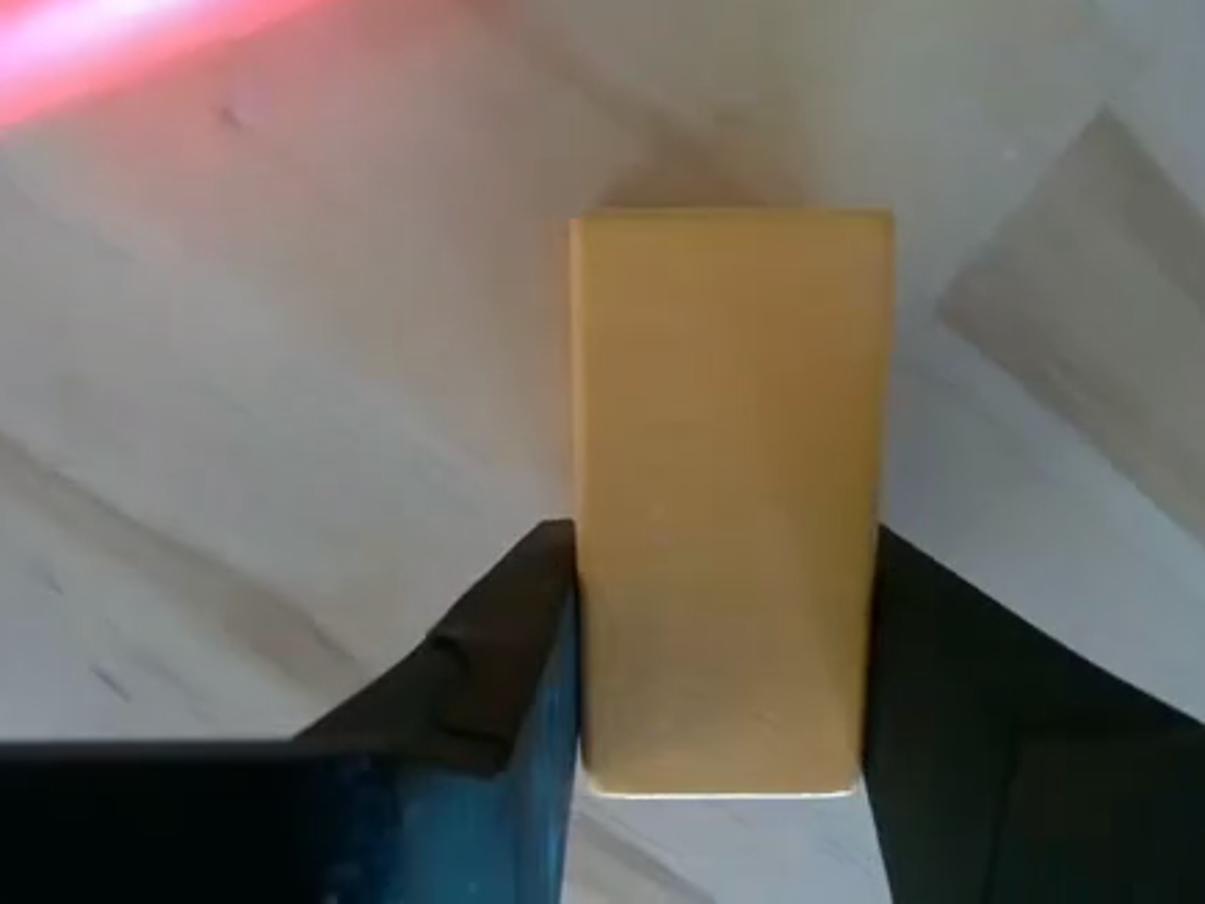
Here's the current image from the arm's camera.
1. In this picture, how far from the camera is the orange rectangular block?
8.4 cm or so.
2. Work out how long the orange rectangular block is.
That's around 5.8 cm.
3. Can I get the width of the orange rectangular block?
I'd say 2.8 cm.
